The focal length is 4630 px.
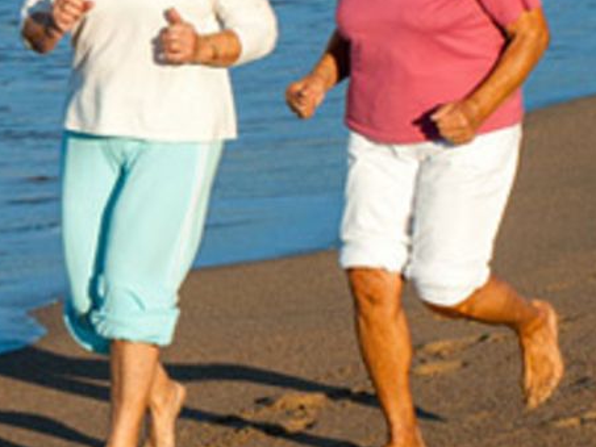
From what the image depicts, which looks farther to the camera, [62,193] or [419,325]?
[419,325]

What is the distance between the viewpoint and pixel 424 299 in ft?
34.8

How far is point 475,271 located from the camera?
10.4m

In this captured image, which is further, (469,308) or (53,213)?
(53,213)

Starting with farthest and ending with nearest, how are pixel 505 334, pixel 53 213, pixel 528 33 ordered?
pixel 53 213
pixel 505 334
pixel 528 33

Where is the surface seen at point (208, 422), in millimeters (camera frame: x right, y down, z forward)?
(-229, 511, 11888)

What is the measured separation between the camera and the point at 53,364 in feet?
44.1

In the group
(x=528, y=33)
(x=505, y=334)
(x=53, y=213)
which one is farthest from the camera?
(x=53, y=213)

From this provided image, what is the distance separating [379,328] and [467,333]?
8.24 feet

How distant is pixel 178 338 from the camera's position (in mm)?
13780

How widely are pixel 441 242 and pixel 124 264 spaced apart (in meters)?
0.75

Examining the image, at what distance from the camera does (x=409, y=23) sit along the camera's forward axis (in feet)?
33.7

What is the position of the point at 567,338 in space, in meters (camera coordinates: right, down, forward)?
(0.73, 0.31, 12.65)

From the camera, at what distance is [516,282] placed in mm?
14483

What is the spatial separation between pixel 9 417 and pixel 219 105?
6.29ft

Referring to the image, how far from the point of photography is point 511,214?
652 inches

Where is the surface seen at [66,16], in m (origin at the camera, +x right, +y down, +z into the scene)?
(-0.52, -0.47, 10.40)

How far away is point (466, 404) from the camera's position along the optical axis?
38.2 feet

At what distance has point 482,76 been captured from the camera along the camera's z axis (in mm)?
10348

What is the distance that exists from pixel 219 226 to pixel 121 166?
19.5 ft

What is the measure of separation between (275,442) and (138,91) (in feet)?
3.92

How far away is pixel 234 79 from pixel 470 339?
9856 millimetres

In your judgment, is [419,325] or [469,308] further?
[419,325]
